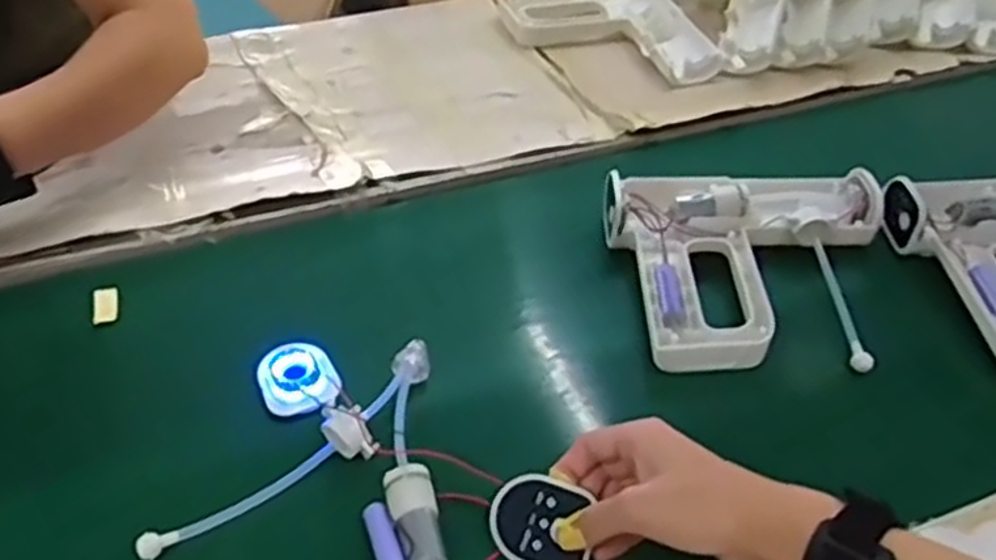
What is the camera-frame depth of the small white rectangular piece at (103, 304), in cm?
63.1
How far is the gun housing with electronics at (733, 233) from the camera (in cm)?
64.7
